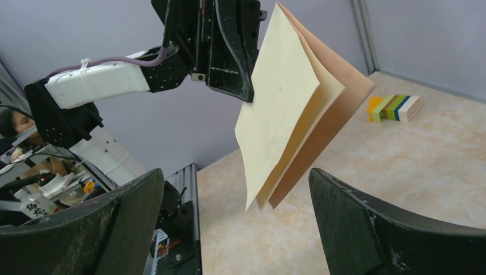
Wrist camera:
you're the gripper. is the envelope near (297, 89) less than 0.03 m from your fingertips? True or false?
false
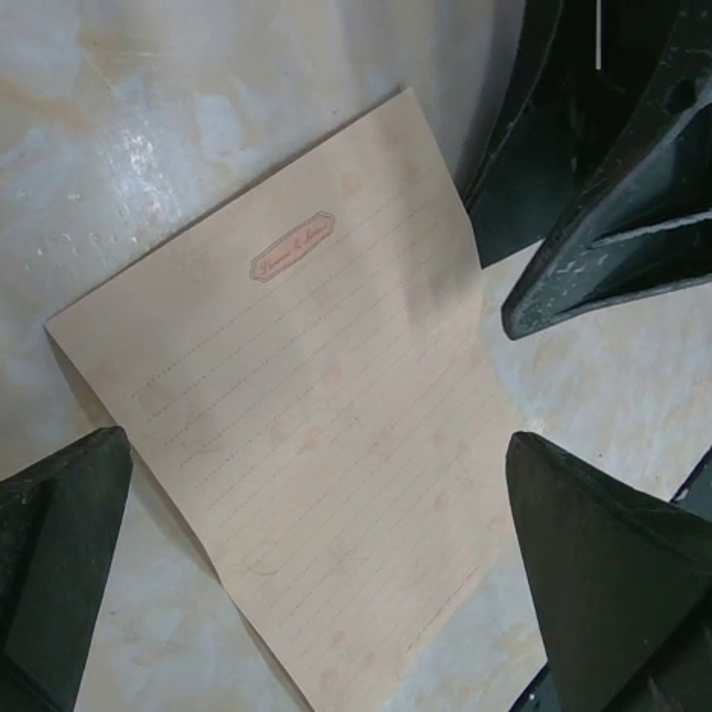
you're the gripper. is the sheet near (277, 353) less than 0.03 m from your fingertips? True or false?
false
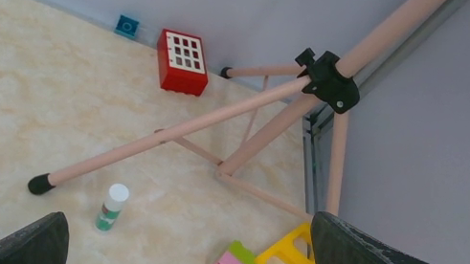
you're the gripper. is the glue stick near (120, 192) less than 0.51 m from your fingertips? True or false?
true
